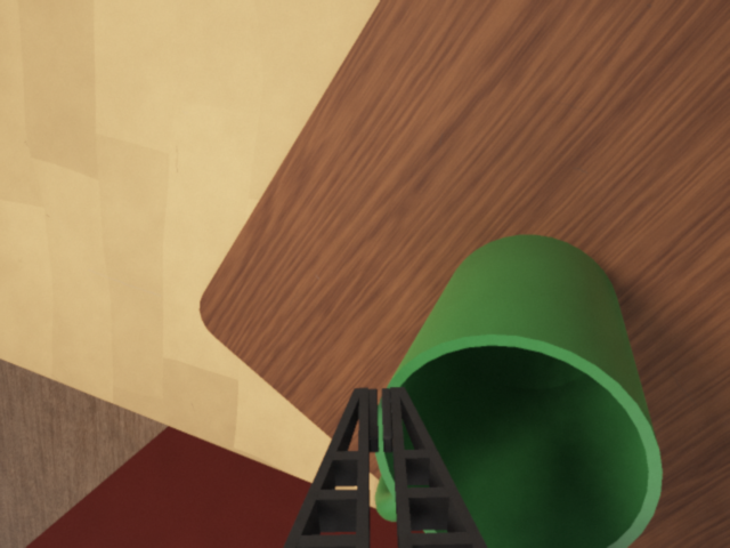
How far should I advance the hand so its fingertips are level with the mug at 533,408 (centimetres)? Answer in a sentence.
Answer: Projected onto the approach axis, the distance from the fingertips to the mug at 533,408 comes to 6.0 cm.
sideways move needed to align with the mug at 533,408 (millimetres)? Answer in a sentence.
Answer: The lateral move that lines the hand up with the mug at 533,408 is 69 mm right.
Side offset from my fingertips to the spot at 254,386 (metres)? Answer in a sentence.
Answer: Seen from the wrist camera, the spot at 254,386 is offset from the fingertips by 0.069 m left.
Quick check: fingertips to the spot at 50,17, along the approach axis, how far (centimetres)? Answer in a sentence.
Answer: The approach-axis offset between the TCP and the spot at 50,17 is 20.0 cm.
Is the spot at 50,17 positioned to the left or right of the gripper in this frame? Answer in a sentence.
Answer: Horizontally, the spot at 50,17 is offset from the gripper to the left.
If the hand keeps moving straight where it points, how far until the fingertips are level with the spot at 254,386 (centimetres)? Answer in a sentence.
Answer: In the pointing direction, the distance still to close between the jaws and the spot at 254,386 is 12.5 cm.
